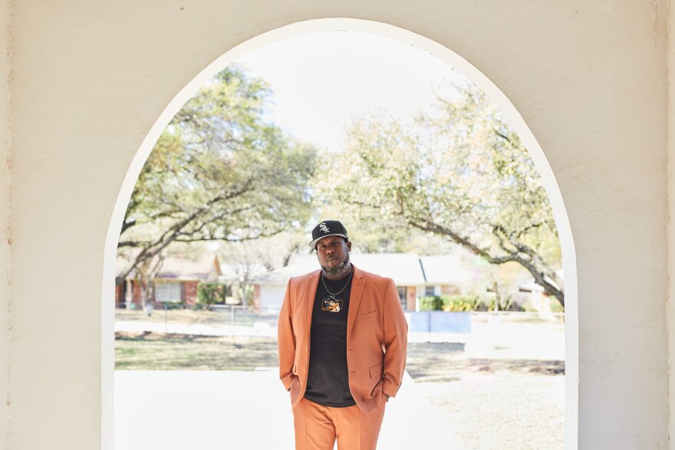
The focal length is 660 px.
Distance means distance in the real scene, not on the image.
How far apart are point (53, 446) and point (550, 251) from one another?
1121 centimetres

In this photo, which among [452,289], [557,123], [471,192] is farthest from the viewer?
[452,289]

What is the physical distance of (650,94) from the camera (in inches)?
107

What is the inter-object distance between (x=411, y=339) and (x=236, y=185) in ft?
18.2

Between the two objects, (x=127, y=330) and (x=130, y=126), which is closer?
(x=130, y=126)

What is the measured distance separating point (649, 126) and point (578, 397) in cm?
114

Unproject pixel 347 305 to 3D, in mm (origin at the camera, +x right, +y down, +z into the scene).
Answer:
(41, 348, 2873)

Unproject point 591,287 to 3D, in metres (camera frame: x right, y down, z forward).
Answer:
(1.02, 0.25, 2.67)

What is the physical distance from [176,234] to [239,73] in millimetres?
3939

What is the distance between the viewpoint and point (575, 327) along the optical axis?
2672mm

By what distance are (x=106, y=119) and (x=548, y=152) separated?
1.81m

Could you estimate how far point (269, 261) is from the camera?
17.7m

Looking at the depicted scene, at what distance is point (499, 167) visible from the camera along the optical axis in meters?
10.4

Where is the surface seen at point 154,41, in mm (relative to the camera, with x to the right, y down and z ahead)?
(-747, -749, 2713)

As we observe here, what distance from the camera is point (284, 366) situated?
2.95 metres

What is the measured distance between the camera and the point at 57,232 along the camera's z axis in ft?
8.81

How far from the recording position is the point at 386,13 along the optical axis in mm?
2703

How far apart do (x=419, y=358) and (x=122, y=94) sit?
43.7 feet

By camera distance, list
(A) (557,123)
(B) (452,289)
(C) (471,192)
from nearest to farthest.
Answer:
(A) (557,123) → (C) (471,192) → (B) (452,289)

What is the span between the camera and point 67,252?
8.82 feet

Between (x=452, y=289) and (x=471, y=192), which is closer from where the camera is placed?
(x=471, y=192)

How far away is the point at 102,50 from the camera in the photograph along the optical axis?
8.93 feet

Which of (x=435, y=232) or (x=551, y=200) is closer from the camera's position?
(x=551, y=200)
